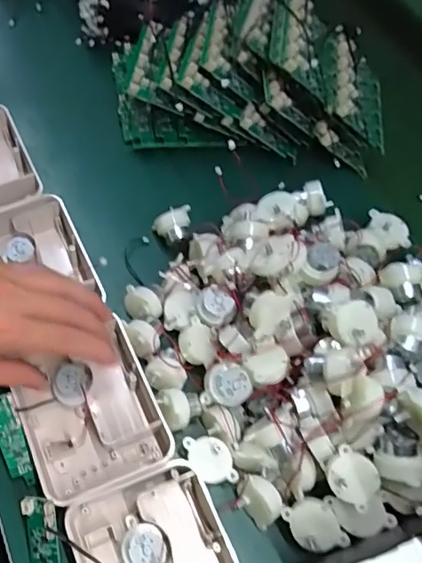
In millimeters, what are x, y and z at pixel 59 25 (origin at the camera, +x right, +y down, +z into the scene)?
(-190, -312, 596)

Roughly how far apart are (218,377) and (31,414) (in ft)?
0.496

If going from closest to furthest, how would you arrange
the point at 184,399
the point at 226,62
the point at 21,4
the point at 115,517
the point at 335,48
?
the point at 115,517
the point at 184,399
the point at 226,62
the point at 335,48
the point at 21,4

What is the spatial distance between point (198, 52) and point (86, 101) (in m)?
0.165

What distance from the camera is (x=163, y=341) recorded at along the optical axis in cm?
42.1

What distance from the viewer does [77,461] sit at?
366mm

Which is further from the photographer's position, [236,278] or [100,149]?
[100,149]

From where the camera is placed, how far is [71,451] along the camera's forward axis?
1.200 feet

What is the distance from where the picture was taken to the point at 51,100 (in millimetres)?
597

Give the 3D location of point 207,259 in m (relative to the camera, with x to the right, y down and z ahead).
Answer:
(-0.007, -0.017, 0.413)

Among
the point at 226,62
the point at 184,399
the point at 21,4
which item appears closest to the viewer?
the point at 184,399

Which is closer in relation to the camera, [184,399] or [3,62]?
[184,399]

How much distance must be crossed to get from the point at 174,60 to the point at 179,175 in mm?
114

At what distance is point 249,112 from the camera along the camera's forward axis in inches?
20.04

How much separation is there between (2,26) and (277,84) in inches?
14.10

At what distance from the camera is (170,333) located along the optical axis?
0.418 meters

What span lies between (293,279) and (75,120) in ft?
1.118

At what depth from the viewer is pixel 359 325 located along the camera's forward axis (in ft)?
1.232

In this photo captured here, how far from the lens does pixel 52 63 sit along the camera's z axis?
1.936 ft

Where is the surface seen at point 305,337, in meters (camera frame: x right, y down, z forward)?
(0.068, 0.045, 0.404)

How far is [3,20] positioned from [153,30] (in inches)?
8.65

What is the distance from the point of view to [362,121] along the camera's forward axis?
525 mm

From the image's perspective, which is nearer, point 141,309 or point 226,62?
point 141,309
